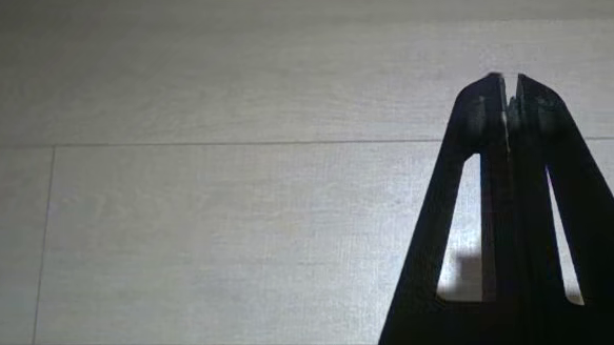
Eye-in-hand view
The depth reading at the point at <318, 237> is 69.2 centimeters.
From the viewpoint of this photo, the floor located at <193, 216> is 72.5 centimeters away.
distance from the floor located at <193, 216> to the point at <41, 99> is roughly 20.9 centimeters
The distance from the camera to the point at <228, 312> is 70.4 centimeters.
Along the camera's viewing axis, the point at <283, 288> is 69.4 centimeters out.
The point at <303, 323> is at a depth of 68.5 centimeters.
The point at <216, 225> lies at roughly 71.8 centimeters from the camera.
